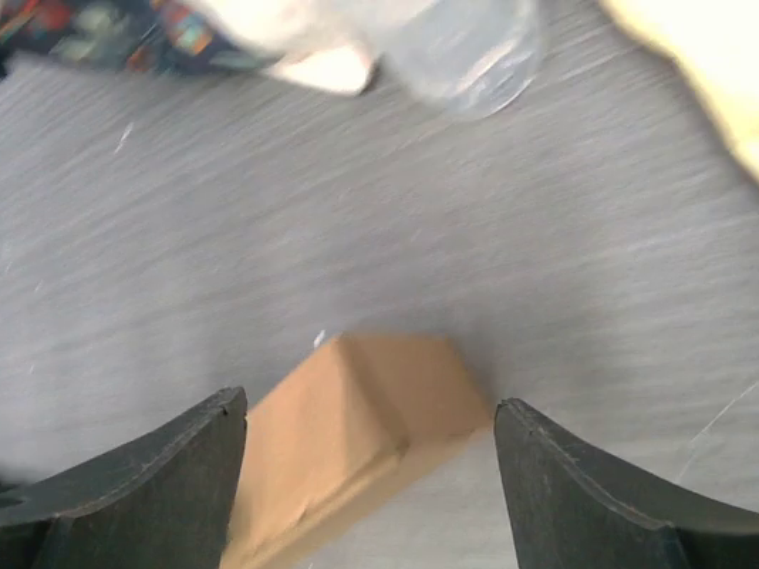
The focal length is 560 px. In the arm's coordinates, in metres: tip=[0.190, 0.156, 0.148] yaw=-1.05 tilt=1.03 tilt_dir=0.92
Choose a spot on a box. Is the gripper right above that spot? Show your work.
Box: at (378, 408)
Spot straight below the gripper: (527, 390)
Offset right in the picture ≈ -0.023 m
Offset up in the picture ≈ -0.003 m
Picture right, in the arm's axes = (cos(yaw), sin(yaw)) = (cos(-1.05), sin(-1.05)) = (0.498, -0.867)
Picture up, in the arm's axes = (-sin(yaw), cos(yaw)) = (0.867, 0.498)
Move = offset right · picture right + offset up · picture up = -0.023 · (0.498, -0.867) + (-0.003) · (0.867, 0.498) = (-0.014, 0.018) m
Goal = tip + move = (0.190, 0.156) + (-0.014, 0.018) = (0.176, 0.174) m
Distance to move = √((-0.014)² + 0.018²) = 0.023 m
Lined up (within 0.02 m)? 0.023 ≥ 0.02, so no
